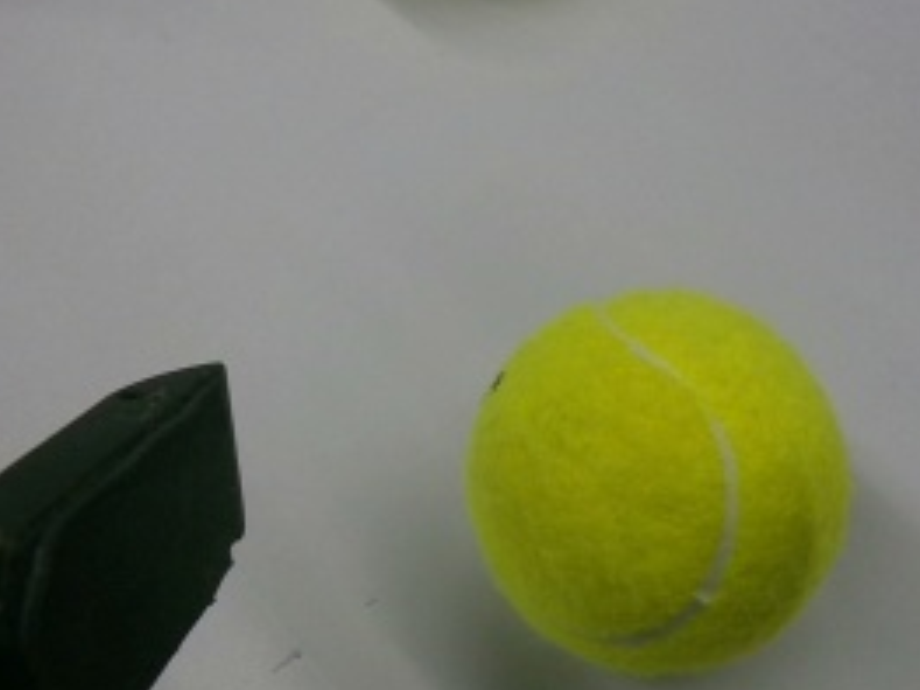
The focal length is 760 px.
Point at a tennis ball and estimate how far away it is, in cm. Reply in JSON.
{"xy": [659, 492], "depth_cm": 10.5}
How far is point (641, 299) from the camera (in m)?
0.127
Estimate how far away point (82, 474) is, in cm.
6.4
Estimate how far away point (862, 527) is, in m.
0.169
